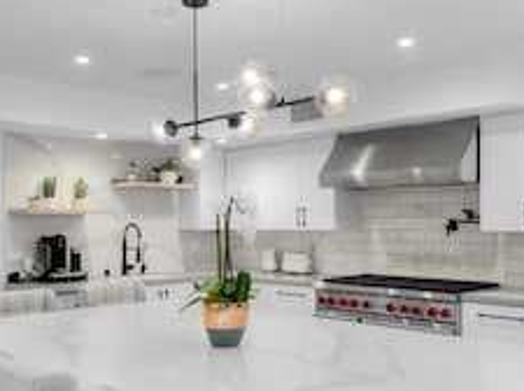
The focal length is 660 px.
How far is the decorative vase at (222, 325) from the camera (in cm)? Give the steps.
Edge pixels: (202, 319), (247, 319)
Real size ≈ 17.8 cm
Apparent size = 247 − 202 = 45 px
Distance from the camera = focal length × real size / apparent size = 660 × 17.8 / 45 = 261.1 cm
